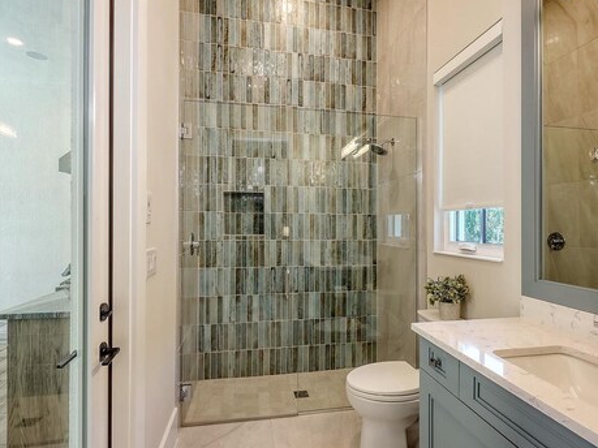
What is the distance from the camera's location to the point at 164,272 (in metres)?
1.73

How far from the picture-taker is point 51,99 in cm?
89

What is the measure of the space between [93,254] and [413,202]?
1.97 meters

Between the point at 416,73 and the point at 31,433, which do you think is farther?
the point at 416,73

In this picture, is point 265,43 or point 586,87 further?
point 265,43

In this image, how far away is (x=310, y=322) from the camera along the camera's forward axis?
9.51 ft

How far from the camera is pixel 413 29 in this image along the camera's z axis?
245 cm

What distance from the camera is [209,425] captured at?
2.16 metres

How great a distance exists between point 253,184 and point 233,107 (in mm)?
657

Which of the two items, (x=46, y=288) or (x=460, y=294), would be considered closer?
(x=46, y=288)

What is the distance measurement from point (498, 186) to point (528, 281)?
52 centimetres

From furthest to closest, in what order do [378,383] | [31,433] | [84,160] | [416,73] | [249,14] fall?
[249,14], [416,73], [378,383], [84,160], [31,433]

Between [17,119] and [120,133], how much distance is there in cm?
51

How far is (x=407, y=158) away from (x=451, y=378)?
169 centimetres

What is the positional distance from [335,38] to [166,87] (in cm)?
195

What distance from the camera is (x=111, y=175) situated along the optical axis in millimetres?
1235

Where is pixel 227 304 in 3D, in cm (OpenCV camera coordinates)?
(-58, 66, 281)

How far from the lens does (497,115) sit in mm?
1713

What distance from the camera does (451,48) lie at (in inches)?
79.2

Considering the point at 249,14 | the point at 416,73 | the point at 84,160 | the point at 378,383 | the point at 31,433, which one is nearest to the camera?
the point at 31,433

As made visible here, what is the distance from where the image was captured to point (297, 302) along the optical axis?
9.47 ft

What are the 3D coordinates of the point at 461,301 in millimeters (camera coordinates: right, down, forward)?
(892, 424, 1830)

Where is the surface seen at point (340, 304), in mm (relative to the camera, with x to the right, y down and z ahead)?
(365, 695, 2933)
